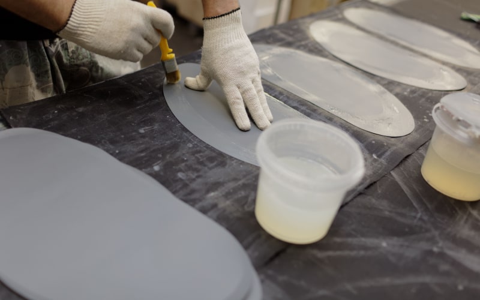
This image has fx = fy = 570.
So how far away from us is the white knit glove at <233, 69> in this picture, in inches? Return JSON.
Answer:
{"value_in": 33.1}
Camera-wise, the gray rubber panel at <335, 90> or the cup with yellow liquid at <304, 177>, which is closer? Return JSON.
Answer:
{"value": "cup with yellow liquid"}
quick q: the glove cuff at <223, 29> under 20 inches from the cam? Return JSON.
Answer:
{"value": false}
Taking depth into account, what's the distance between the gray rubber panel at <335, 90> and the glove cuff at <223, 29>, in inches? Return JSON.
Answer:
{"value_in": 8.5}
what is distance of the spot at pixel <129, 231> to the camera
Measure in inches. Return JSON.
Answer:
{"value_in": 25.9}
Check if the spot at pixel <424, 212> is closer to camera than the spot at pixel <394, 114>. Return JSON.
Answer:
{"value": true}
